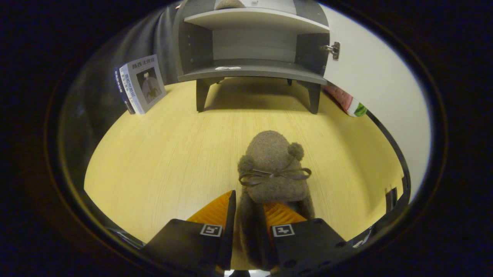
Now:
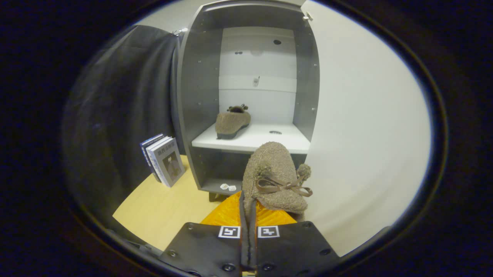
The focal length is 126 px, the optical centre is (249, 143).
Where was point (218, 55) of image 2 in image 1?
out of view
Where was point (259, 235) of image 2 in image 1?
on the gripper
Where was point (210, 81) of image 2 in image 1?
out of view
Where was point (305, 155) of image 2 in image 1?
[331, 32]
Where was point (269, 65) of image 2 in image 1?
out of view
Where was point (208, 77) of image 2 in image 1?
out of view
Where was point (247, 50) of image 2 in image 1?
out of view
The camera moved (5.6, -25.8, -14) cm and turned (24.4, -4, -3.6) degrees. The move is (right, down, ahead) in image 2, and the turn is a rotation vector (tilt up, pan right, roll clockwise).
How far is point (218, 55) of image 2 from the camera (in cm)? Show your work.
In image 1: out of view, so can't triangulate
Estimated depth: about 41.0 cm
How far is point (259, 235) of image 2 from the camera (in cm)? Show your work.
In image 1: it moves with the camera, so can't triangulate
Estimated depth: about 5.8 cm
